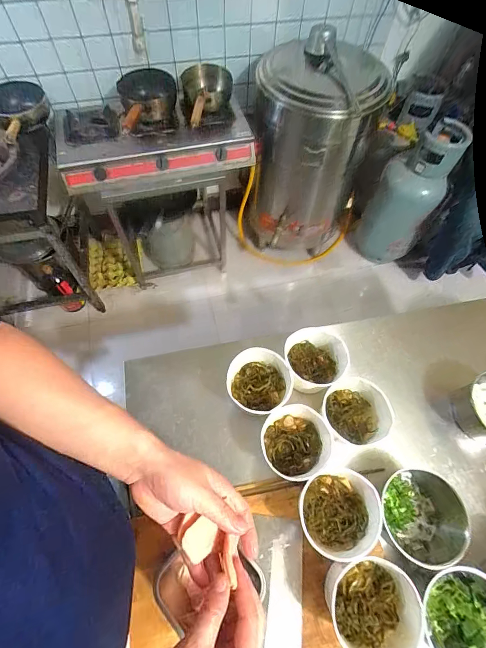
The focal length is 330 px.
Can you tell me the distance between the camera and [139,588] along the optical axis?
48.9cm

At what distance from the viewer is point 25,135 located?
1.028 metres

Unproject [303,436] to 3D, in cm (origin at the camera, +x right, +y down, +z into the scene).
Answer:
(10.7, 20.0, 57.9)

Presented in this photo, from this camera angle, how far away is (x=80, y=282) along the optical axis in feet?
4.820

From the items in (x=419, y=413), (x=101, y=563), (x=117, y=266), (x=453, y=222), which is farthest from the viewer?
(x=117, y=266)

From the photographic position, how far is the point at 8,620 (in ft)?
0.655

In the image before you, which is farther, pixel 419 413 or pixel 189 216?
pixel 189 216

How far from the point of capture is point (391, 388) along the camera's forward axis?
672mm

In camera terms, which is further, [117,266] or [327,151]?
[117,266]

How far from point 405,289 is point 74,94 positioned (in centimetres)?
176.4

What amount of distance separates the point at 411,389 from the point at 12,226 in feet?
4.203

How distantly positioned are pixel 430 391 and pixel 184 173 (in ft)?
3.524

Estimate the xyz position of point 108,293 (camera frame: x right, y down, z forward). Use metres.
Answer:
(-0.686, -0.153, 1.661)

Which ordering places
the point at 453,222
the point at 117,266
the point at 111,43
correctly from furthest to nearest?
the point at 117,266, the point at 453,222, the point at 111,43

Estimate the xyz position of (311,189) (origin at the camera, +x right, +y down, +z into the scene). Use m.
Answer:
(0.305, -0.595, 1.440)

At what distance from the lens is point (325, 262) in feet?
6.003

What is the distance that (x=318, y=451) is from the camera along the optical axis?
57.7 centimetres

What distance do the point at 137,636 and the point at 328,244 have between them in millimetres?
1718

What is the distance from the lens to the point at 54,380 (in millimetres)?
360

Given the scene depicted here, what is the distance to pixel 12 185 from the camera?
41.74 inches

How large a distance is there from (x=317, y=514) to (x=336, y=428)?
138mm

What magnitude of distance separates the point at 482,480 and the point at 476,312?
0.364m

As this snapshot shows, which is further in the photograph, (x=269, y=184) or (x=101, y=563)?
(x=269, y=184)
